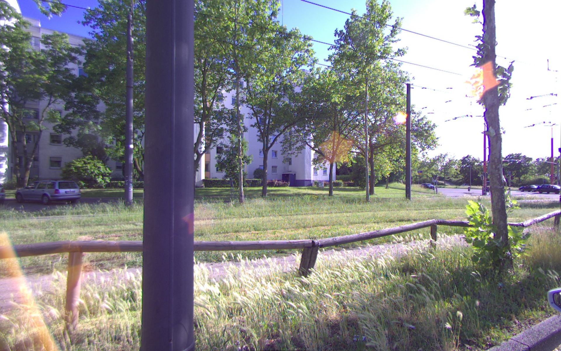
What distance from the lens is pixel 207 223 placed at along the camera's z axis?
321 inches

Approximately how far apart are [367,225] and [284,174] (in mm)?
45758

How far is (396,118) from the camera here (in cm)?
2898

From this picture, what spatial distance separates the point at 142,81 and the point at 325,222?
8098 mm

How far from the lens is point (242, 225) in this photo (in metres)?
8.41

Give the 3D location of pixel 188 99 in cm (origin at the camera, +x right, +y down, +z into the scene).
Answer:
(-66, -52, 201)

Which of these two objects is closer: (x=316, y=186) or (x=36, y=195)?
(x=36, y=195)

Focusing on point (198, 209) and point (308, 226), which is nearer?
point (308, 226)

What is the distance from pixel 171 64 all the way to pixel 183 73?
99mm

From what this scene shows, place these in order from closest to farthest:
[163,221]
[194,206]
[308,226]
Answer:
[308,226], [163,221], [194,206]

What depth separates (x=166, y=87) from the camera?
1827 mm

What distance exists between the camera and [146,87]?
5.92 ft

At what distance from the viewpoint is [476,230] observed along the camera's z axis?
4562 millimetres

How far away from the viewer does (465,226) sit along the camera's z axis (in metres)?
4.75

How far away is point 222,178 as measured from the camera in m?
41.8

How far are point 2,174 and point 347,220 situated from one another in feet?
120

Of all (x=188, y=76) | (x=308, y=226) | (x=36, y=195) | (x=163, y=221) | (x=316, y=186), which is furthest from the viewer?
(x=316, y=186)

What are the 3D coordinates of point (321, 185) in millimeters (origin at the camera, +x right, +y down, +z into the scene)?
(6426, 1171, 47582)

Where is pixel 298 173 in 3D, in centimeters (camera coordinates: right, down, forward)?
(286, -74, 5172)

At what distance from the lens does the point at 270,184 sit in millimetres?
46764

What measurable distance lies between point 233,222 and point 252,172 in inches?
1665

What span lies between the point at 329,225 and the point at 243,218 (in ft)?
10.7

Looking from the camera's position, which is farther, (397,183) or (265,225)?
(397,183)
